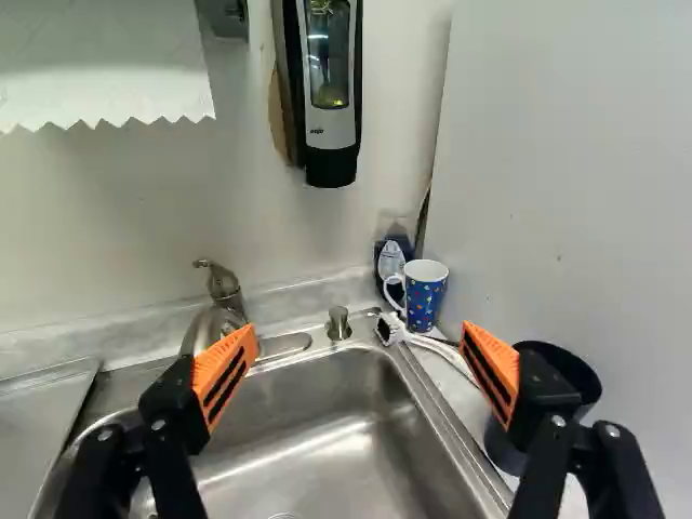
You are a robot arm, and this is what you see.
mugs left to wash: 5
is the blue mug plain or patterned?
Patterned
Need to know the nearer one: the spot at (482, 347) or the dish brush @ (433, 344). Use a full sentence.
Out of the spot at (482, 347) and the dish brush @ (433, 344), closest to the camera is the spot at (482, 347).
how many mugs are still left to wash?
There are 5 mugs left to wash.
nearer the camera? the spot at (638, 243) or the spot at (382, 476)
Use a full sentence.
In this photo, of the spot at (638, 243) and the spot at (382, 476), the one closer to the camera is the spot at (638, 243).
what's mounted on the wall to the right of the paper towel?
a dispenser with a clear window
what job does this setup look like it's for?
probably washing dishes
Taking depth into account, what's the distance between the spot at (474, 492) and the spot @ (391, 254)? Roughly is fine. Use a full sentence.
The actual distance between the spot at (474, 492) and the spot @ (391, 254) is close to 40 centimetres.
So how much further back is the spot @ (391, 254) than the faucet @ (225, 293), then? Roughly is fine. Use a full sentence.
The depth of the spot @ (391, 254) exceeds that of the faucet @ (225, 293) by 13 centimetres.
